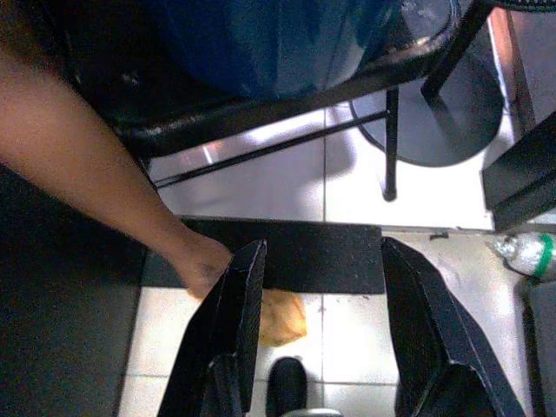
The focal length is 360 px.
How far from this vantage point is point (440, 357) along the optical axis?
6.8 centimetres

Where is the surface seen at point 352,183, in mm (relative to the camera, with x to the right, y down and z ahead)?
(139, -48, 708)

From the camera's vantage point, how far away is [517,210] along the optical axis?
0.616 m

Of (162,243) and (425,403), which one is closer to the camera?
(425,403)

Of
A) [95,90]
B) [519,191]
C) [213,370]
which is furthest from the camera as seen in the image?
[519,191]

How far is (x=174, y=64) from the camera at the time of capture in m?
0.340

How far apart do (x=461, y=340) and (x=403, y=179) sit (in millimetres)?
679

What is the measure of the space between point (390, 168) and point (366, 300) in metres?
0.251

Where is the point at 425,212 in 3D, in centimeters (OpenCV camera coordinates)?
(27.8, 0.9, 68.8)

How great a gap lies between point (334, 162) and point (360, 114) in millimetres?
119

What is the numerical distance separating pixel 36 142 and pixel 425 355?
0.938ft

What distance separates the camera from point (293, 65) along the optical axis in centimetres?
28.7

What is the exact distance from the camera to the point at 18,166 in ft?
0.874

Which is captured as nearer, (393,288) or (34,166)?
(393,288)

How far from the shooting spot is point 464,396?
67mm

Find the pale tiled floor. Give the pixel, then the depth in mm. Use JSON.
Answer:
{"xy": [260, 178], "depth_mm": 710}

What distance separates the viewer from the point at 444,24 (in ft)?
1.184

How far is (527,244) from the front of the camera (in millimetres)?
651

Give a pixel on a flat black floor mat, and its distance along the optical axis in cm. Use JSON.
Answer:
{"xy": [304, 253], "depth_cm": 66.7}
